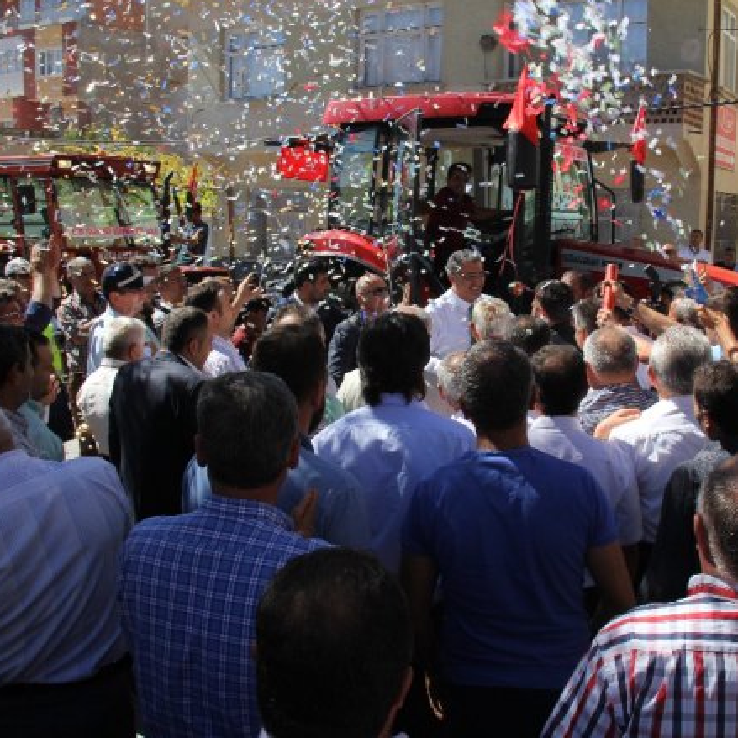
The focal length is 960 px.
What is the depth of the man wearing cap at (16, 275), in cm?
815.6
